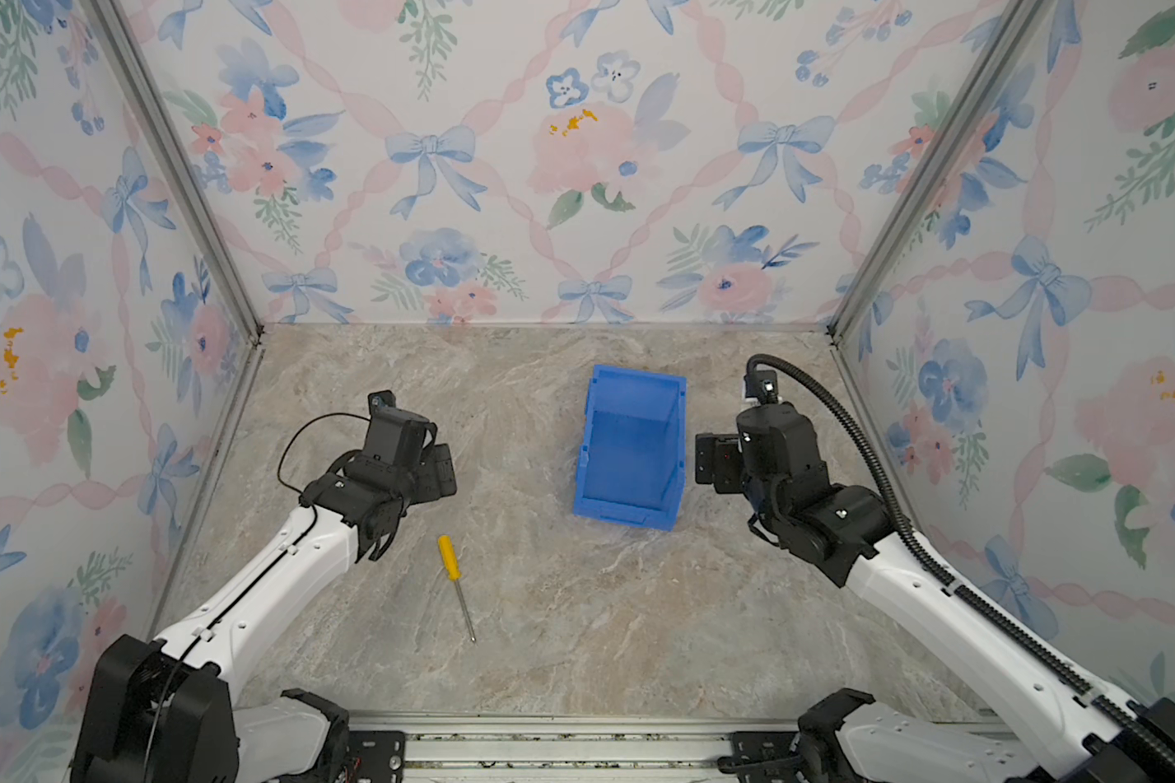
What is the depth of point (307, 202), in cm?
104.7
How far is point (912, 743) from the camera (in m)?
0.569
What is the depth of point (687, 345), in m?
1.198
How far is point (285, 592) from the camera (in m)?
0.492
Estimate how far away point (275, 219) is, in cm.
107.3
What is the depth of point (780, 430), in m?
0.571
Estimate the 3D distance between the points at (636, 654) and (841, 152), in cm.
82.7
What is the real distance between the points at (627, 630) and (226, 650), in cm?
58.0
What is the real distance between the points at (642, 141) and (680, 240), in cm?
21.1
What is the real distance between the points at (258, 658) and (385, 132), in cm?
77.5
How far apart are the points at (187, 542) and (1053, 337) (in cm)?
126.2
